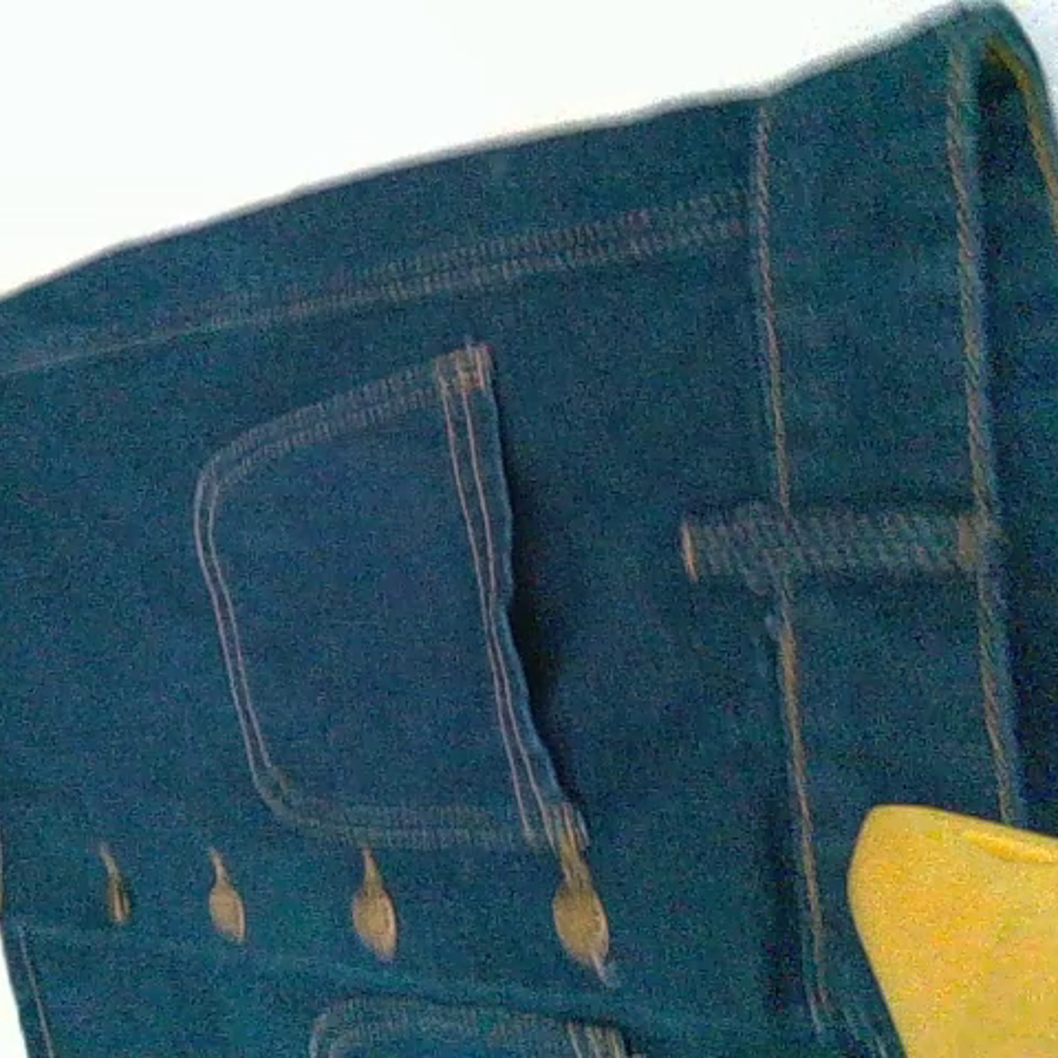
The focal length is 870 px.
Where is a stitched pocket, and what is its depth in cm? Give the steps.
Position in the image: (353, 523)
Opposite edges: (333, 396), (415, 845)
Apparent size = sqrt((415 - 333)**2 + (845 - 396)**2) = 456 px
Real size ~ 13.6 cm
Depth = focal length * real size / apparent size = 870 * 13.6 / 456 = 25.9 cm
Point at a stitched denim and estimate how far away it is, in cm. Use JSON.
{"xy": [622, 490], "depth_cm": 21.1}
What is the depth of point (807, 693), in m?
0.19
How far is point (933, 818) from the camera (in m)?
0.08
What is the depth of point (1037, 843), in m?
0.08
